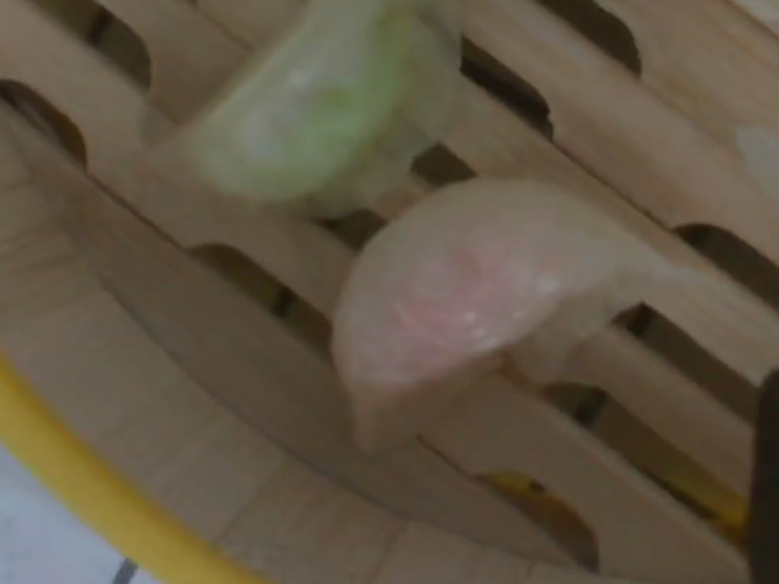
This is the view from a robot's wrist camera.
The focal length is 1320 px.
Q: If the pale green dumpling near x=308, y=136 were exchanged with the whitish-pink stray dumpling near x=504, y=272, would the pale green dumpling near x=308, y=136 have to travel leftward in the camera's view?
A: No
Q: Would shifting the whitish-pink stray dumpling near x=504, y=272 to the left, in the camera's view, reduce its clearance from the pale green dumpling near x=308, y=136?
A: Yes
